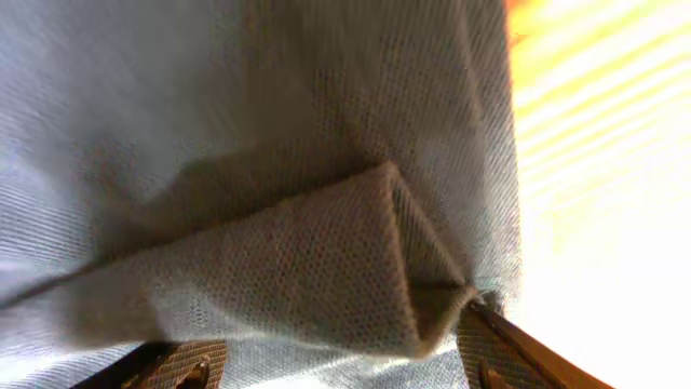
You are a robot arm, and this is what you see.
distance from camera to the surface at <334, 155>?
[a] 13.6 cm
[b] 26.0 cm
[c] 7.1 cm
c
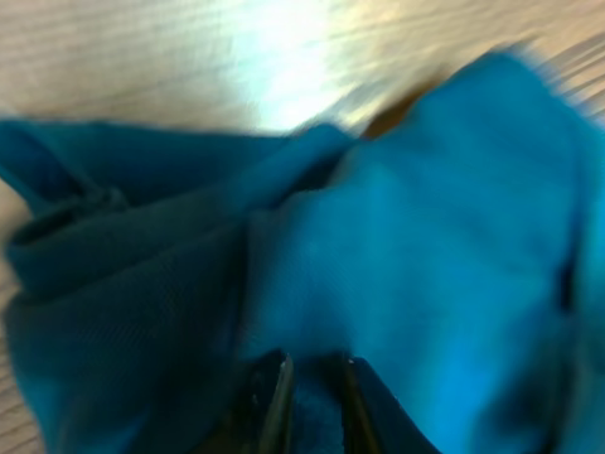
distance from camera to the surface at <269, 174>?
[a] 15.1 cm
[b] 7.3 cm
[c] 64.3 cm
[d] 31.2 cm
a
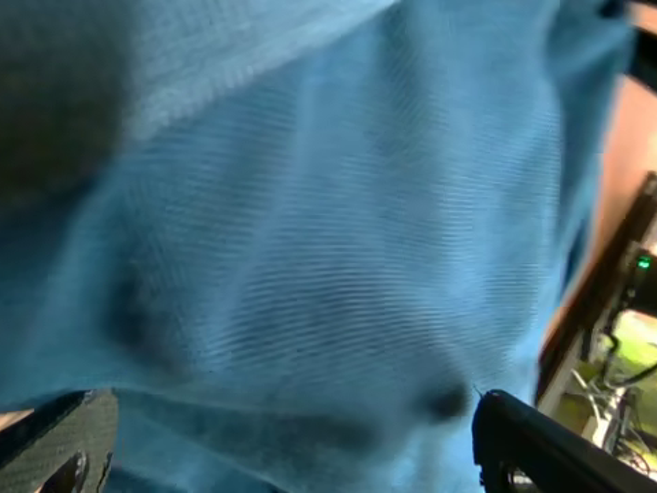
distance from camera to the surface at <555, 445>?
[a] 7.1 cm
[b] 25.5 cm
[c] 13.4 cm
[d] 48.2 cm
a
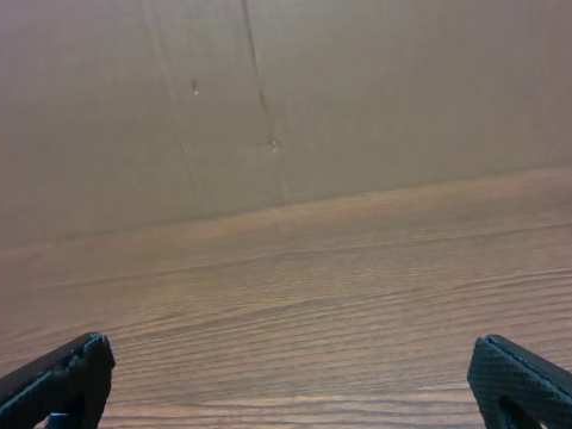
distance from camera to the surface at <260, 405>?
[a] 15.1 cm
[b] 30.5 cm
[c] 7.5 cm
b
